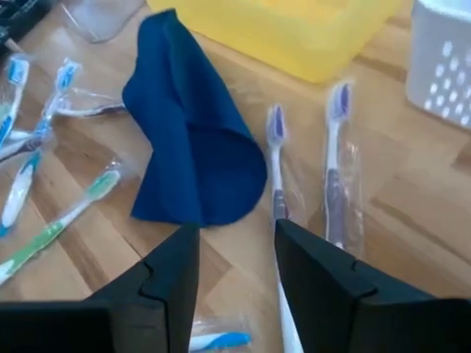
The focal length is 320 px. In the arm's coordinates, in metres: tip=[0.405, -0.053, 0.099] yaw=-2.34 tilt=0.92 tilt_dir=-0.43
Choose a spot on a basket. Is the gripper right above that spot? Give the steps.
Basket: pixel (464, 73)
Where the gripper would land: (298, 280)
Offset right in the image ≈ 0.103 m
Offset up in the image ≈ 0.089 m
Image right, in the arm's axes = (cos(yaw), sin(yaw)) = (cos(-2.34), sin(-2.34)) = (-0.696, -0.718)
Image up, in the arm's axes = (-sin(yaw), cos(yaw)) = (0.718, -0.696)
Move = offset right × image right + offset up × image up = 0.103 × (-0.696, -0.718) + 0.089 × (0.718, -0.696) = (-0.008, -0.136) m
Target = tip + move = (0.405, -0.053) + (-0.008, -0.136) = (0.397, -0.189) m
Distance to move = √((-0.008)² + (-0.136)²) = 0.136 m
Lined up (within 0.02 m)? 0.136 ≥ 0.02, so no
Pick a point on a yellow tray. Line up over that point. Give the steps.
Yellow tray: pixel (305, 35)
Where the gripper would land: (298, 280)
Offset right in the image ≈ 0.031 m
Offset up in the image ≈ 0.150 m
Image right, in the arm's axes = (cos(yaw), sin(yaw)) = (cos(-2.34), sin(-2.34)) = (-0.696, -0.718)
Image up, in the arm's axes = (-sin(yaw), cos(yaw)) = (0.718, -0.696)
Move = offset right × image right + offset up × image up = 0.031 × (-0.696, -0.718) + 0.150 × (0.718, -0.696) = (0.086, -0.127) m
Target = tip + move = (0.405, -0.053) + (0.086, -0.127) = (0.491, -0.180) m
Distance to move = √(0.086² + (-0.127)²) = 0.153 m
Lined up to begin with (within 0.02 m)? 0.153 ≥ 0.02, so no
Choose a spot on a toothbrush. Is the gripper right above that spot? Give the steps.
Toothbrush: pixel (20, 64)
Where the gripper would land: (298, 280)
Offset right in the image ≈ -0.258 m
Offset up in the image ≈ 0.232 m
Image right, in the arm's axes = (cos(yaw), sin(yaw)) = (cos(-2.34), sin(-2.34)) = (-0.696, -0.718)
Image up, in the arm's axes = (-sin(yaw), cos(yaw)) = (0.718, -0.696)
Move = offset right × image right + offset up × image up = -0.258 × (-0.696, -0.718) + 0.232 × (0.718, -0.696) = (0.346, 0.024) m
Target = tip + move = (0.405, -0.053) + (0.346, 0.024) = (0.751, -0.029) m
Distance to move = √(0.346² + 0.024²) = 0.347 m
Lined up (within 0.02 m)? 0.347 ≥ 0.02, so no
